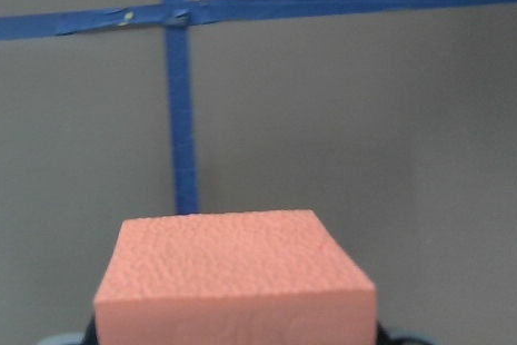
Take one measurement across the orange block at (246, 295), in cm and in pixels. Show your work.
Real size: about 5.8 cm
Endpoints: (96, 295), (375, 295)
Size in the image = 375 - 96 = 279 px
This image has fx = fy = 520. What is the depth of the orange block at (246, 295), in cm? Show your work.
Distance = focal length * real size / size in the image = 520 * 5.8 / 279 = 10.8 cm
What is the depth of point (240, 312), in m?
0.11
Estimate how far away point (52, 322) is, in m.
0.22
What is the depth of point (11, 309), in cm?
21.9
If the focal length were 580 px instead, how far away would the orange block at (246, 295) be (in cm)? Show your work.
Distance = focal length * real size / size in the image = 580 * 5.8 / 279 = 12.1 cm
